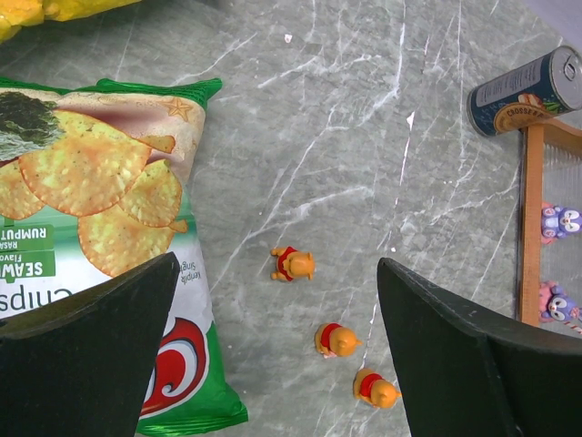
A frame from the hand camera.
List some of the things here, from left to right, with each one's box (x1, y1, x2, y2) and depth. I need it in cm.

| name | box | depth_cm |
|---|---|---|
| green chip bag | [0, 78, 247, 436] | 20.9 |
| small orange bear figurine | [271, 247, 316, 281] | 30.9 |
| small orange bear figurine | [315, 323, 362, 359] | 32.9 |
| small orange bear figurine | [354, 369, 402, 409] | 34.7 |
| dark blue can | [467, 46, 582, 136] | 38.5 |
| wooden frame tray | [517, 119, 582, 326] | 51.5 |
| purple toy figurine | [539, 281, 581, 322] | 45.8 |
| purple toy figurine | [541, 203, 582, 244] | 48.5 |

